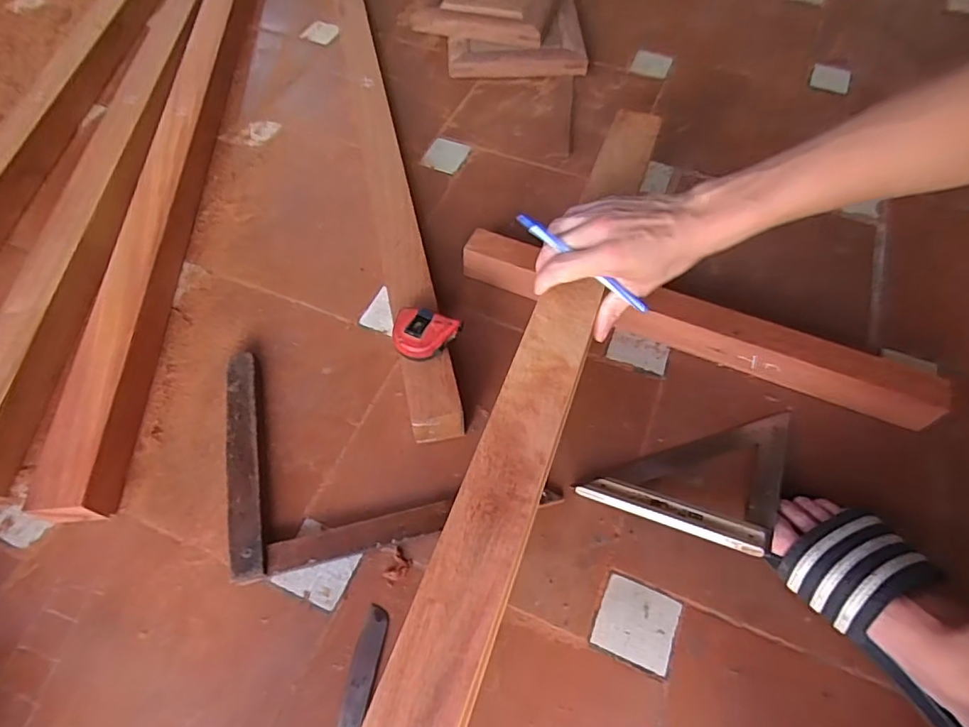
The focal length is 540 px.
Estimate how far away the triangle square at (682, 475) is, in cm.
55.1
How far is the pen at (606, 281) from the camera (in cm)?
47.1
